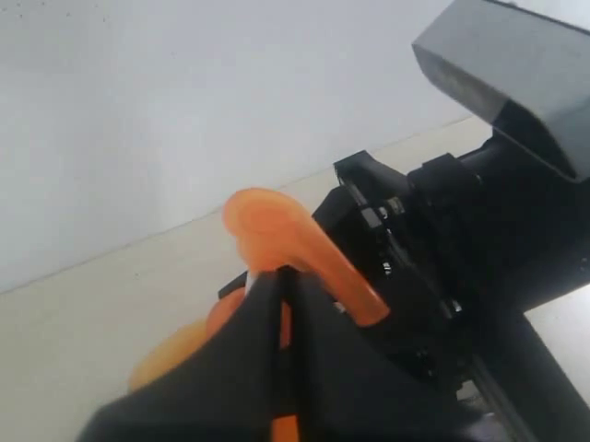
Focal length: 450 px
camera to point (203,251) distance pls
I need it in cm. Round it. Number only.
55
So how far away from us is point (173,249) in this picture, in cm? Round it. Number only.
55
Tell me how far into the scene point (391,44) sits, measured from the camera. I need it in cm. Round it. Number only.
65
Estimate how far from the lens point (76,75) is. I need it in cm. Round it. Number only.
40
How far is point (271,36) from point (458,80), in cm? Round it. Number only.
41
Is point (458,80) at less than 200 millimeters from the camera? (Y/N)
Y.
